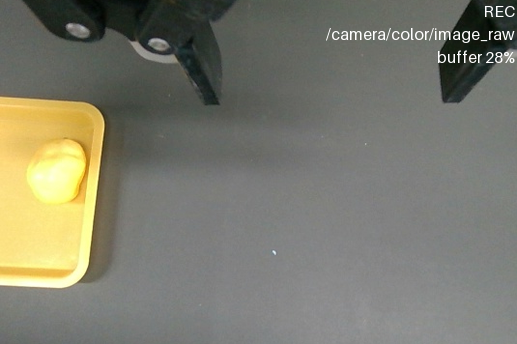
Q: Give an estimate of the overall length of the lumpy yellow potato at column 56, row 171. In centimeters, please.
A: 9.3
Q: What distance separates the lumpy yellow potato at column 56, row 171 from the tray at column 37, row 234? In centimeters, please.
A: 10.8
